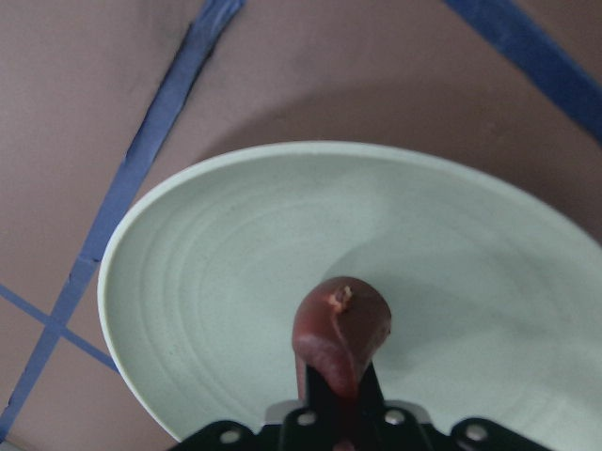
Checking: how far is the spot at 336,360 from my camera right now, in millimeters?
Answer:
roughly 128 mm
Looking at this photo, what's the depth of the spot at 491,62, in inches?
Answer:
roughly 4.5 in
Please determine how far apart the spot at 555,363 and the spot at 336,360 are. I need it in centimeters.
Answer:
roughly 8.6 cm
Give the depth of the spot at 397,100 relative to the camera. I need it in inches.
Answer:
roughly 4.9 in
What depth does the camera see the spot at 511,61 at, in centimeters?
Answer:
roughly 11.2 cm
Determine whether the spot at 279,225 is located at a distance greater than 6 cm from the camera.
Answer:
yes
